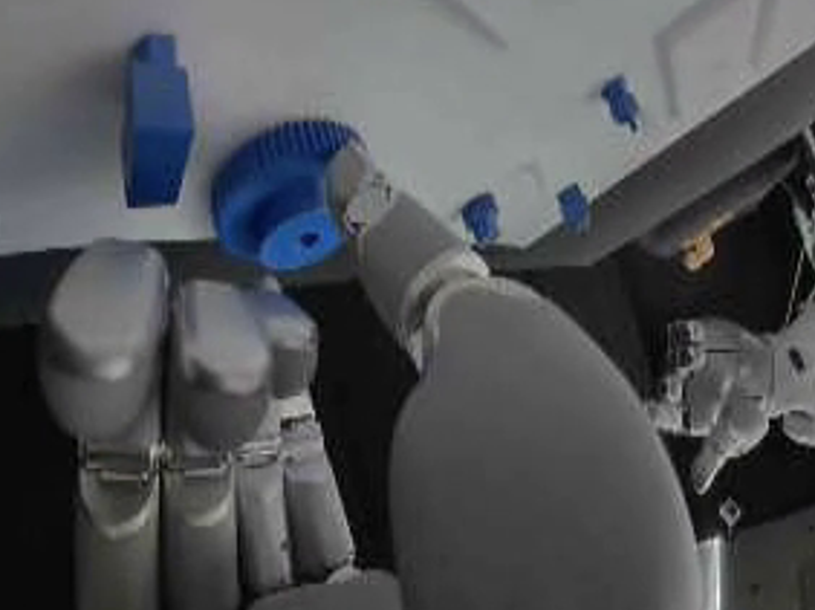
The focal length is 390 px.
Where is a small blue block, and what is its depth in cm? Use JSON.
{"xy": [157, 119], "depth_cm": 6.3}
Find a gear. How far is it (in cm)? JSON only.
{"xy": [287, 198], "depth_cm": 12.2}
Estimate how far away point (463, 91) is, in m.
0.127
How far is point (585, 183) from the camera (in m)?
0.255
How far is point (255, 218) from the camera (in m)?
0.129
